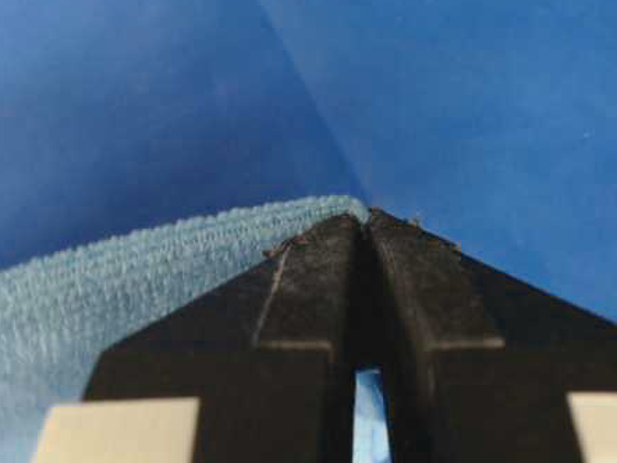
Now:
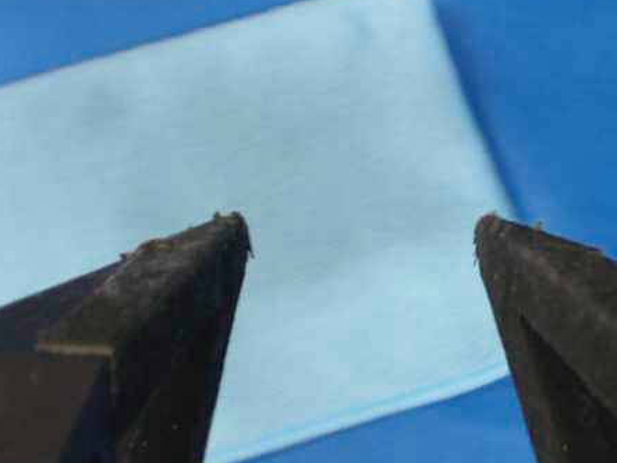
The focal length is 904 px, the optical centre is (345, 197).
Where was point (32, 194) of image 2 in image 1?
out of view
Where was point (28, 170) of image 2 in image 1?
out of view
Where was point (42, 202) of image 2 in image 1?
out of view
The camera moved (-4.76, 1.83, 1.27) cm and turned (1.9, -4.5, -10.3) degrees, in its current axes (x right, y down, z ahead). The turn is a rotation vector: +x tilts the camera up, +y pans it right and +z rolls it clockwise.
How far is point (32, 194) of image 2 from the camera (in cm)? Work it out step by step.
Same point in image 1: out of view, so can't triangulate
Estimated depth: about 29.5 cm
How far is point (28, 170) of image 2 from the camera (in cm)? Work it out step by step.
Same point in image 1: out of view, so can't triangulate
Estimated depth: about 29.7 cm
